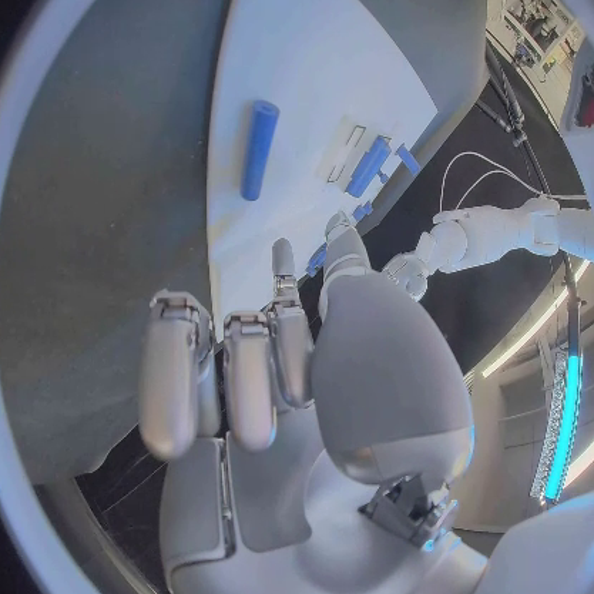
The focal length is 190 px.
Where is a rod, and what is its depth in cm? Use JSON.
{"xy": [258, 150], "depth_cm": 8.9}
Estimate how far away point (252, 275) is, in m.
0.239
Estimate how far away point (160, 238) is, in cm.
9.2
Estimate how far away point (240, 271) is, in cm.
20.5
